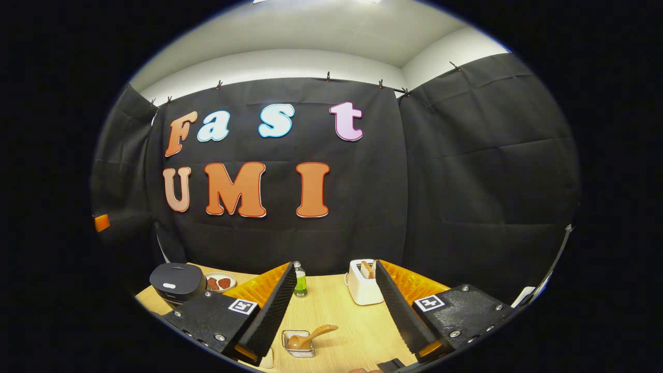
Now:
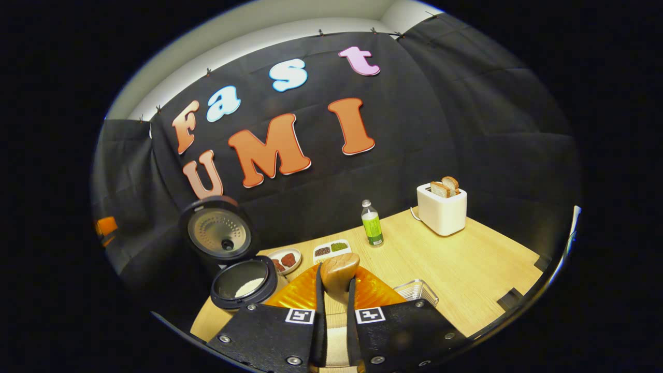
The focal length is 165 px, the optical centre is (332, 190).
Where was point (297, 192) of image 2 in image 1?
[247, 233]
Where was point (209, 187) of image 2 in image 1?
[178, 198]
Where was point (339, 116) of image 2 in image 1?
[303, 179]
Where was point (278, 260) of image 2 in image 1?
[216, 280]
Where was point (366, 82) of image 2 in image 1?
[343, 147]
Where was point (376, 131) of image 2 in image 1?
[333, 201]
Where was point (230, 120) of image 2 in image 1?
[213, 147]
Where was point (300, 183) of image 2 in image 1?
[252, 226]
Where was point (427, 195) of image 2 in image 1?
[353, 271]
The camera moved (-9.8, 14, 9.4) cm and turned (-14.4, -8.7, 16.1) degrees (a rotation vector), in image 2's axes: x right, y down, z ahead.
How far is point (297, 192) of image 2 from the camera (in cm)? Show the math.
In image 1: (247, 233)
Lens distortion: too large to triangulate
Estimated depth ≈ 78.9 cm
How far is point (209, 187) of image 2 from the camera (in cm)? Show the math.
In image 1: (178, 198)
Lens distortion: too large to triangulate
Estimated depth ≈ 76.8 cm
